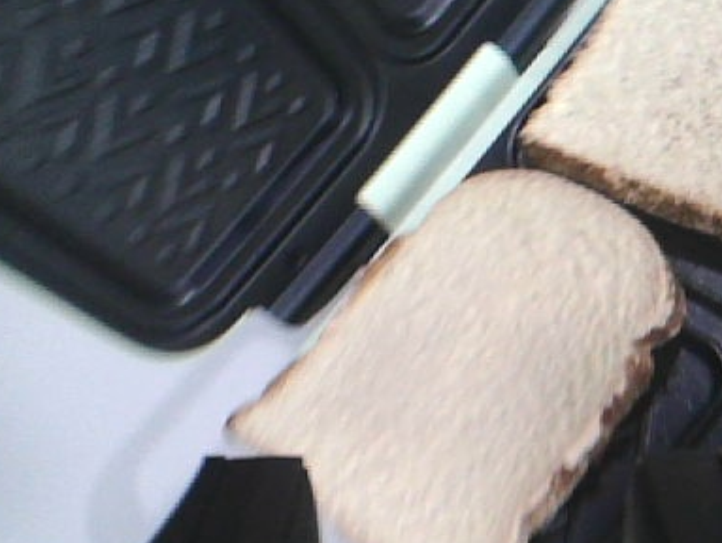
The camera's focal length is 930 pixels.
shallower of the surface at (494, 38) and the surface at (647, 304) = The surface at (647, 304)
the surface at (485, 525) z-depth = 26.9 cm
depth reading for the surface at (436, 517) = 27.7 cm
